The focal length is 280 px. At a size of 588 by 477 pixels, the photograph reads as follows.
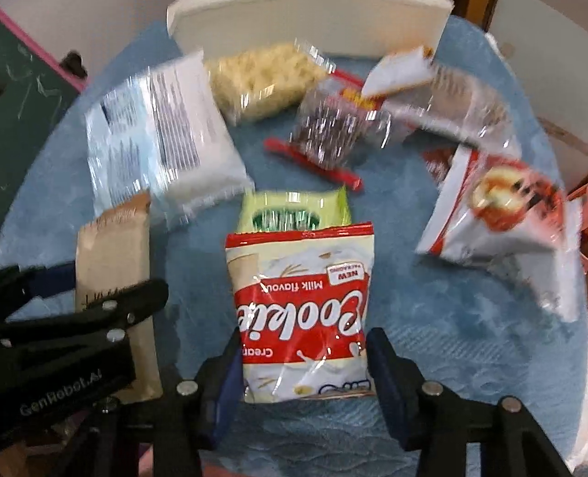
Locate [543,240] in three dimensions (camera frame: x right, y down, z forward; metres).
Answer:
(0.123, -0.002, 0.099)

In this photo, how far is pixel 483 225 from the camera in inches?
4.74

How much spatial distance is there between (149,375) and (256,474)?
0.269 ft

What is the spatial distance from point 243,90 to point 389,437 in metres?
0.247

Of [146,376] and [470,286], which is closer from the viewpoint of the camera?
[146,376]

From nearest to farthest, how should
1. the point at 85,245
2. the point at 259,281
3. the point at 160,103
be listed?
the point at 259,281
the point at 85,245
the point at 160,103

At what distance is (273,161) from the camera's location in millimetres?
201

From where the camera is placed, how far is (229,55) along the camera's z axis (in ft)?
0.894

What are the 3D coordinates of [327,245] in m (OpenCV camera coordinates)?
(0.014, 0.003, 0.116)

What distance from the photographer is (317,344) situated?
99 millimetres

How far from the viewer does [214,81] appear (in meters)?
0.193

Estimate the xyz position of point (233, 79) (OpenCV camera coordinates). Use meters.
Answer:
(-0.048, -0.124, 0.190)

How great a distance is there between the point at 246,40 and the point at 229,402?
325 millimetres

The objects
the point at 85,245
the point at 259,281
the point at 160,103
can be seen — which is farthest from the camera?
the point at 160,103

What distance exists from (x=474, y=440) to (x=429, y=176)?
171 mm

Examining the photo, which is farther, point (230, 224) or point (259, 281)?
point (230, 224)

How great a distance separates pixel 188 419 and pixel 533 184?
0.599ft

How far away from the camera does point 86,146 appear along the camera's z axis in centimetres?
25.5

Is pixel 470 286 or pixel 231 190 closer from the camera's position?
pixel 470 286

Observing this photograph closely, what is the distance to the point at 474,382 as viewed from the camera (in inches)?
4.81

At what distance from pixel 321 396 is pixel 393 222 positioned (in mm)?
116

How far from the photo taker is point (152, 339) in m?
0.126

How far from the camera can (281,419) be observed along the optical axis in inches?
5.06
